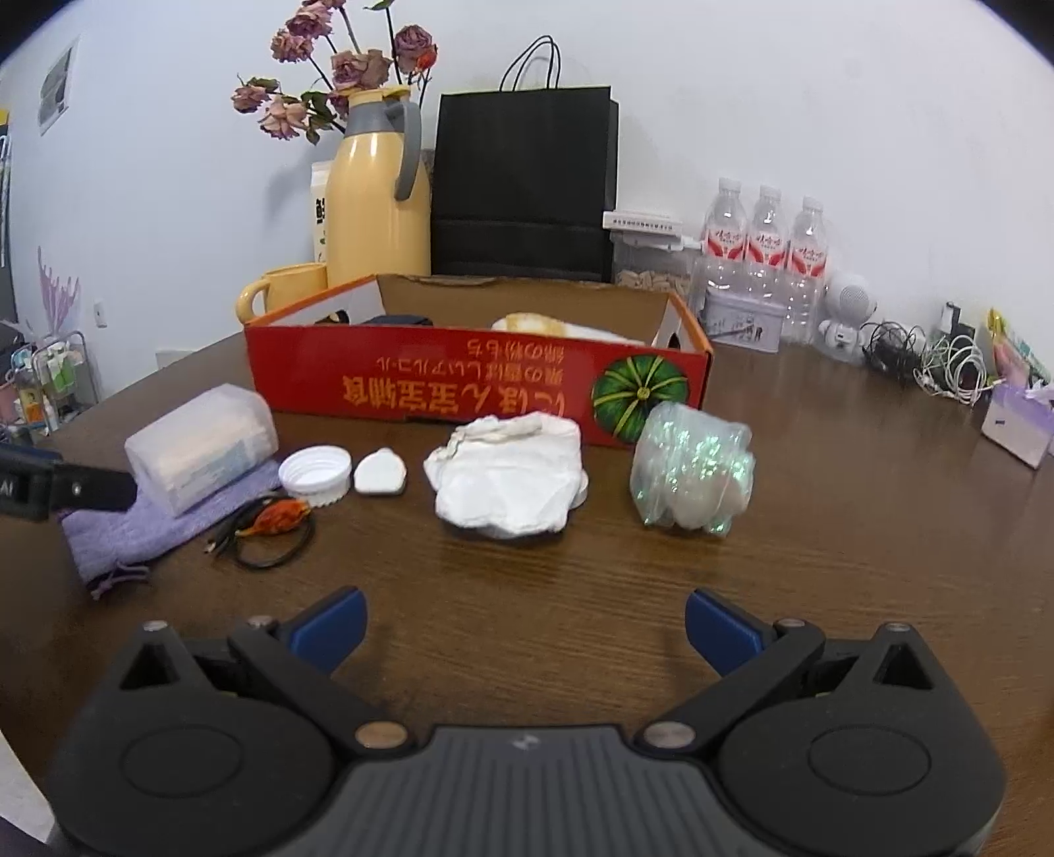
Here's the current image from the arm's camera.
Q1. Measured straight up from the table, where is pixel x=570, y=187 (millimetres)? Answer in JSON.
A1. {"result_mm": 179}

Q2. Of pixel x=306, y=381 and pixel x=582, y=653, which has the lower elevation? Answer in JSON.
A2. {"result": "pixel x=582, y=653"}

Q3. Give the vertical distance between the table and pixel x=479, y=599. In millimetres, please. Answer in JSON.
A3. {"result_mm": 0}

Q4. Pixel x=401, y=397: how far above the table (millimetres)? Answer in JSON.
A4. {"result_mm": 22}

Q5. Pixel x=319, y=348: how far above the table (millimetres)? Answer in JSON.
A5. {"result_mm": 56}

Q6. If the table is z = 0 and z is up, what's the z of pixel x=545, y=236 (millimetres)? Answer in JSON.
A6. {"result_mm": 108}

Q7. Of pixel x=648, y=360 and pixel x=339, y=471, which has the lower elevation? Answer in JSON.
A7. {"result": "pixel x=339, y=471"}

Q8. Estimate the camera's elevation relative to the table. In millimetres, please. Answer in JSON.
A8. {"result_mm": 147}

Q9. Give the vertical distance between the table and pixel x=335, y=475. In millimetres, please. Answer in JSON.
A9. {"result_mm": 16}

